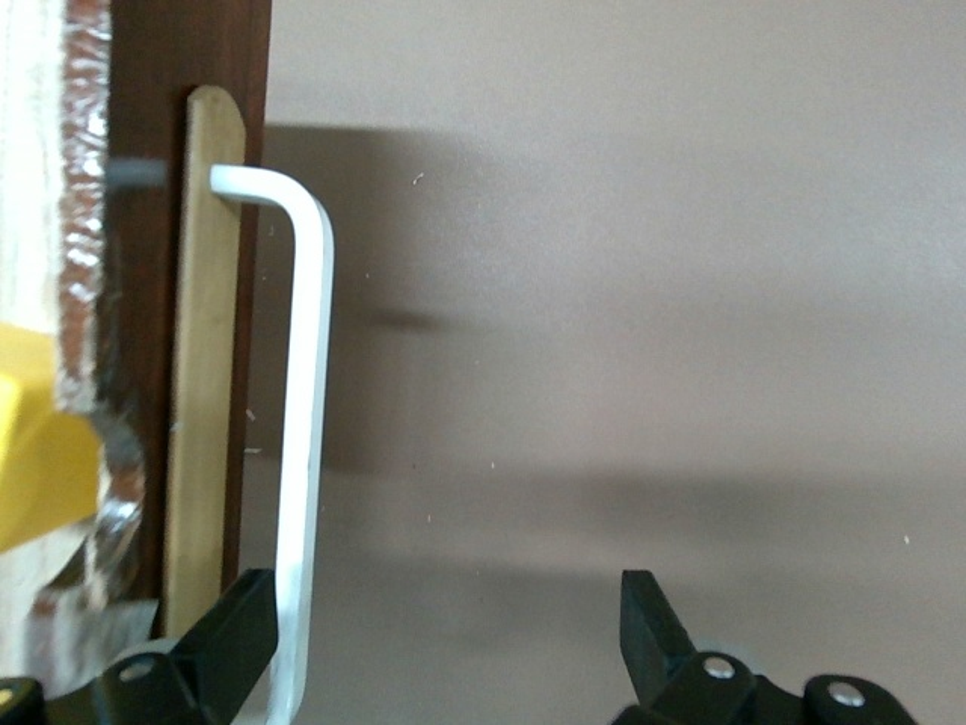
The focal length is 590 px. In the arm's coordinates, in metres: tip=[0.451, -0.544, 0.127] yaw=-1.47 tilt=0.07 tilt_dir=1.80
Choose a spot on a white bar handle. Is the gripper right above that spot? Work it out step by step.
White bar handle: pixel (236, 182)
Where the gripper would land: (487, 462)
Offset right in the picture ≈ -0.051 m
Offset up in the picture ≈ 0.112 m
Picture right, in the arm's axes = (cos(yaw), sin(yaw)) = (cos(-1.47), sin(-1.47)) = (0.101, -0.995)
Picture up, in the arm's axes = (-sin(yaw), cos(yaw)) = (0.995, 0.101)
Move = offset right × picture right + offset up × picture up = -0.051 × (0.101, -0.995) + 0.112 × (0.995, 0.101) = (0.106, 0.062) m
Target = tip + move = (0.451, -0.544) + (0.106, 0.062) = (0.557, -0.482) m
Length of the move = √(0.106² + 0.062²) = 0.123 m
Lined up (within 0.02 m)? 0.123 ≥ 0.02, so no
